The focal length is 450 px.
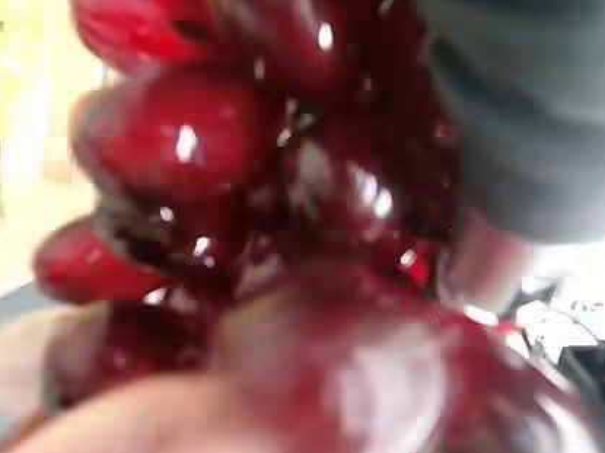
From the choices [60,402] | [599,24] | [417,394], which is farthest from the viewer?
[60,402]

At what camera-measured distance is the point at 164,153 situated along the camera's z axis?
8.1cm

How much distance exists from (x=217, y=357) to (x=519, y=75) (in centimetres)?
6.1

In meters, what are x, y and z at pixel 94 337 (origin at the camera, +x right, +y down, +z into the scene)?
(-0.040, 0.022, 0.095)

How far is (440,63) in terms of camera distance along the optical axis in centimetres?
6.8

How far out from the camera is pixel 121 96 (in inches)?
3.25

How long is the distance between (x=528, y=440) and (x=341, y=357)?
0.036 metres

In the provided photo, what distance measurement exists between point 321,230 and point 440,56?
0.038 meters

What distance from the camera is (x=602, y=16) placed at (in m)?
0.049

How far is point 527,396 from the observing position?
74 mm

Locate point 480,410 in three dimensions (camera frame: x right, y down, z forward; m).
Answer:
(0.030, 0.031, 0.074)

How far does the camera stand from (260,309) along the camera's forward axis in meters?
0.078

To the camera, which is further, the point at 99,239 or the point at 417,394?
the point at 99,239

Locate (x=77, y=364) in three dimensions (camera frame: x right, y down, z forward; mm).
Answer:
(-43, 27, 94)

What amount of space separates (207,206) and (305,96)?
0.028 m

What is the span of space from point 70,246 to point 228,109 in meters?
0.052

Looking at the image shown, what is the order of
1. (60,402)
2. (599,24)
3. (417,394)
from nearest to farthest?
(599,24), (417,394), (60,402)

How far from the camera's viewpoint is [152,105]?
0.081 meters

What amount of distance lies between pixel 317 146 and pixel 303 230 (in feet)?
0.055

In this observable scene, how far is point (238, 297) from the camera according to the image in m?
0.094

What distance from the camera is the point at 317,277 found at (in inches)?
3.20
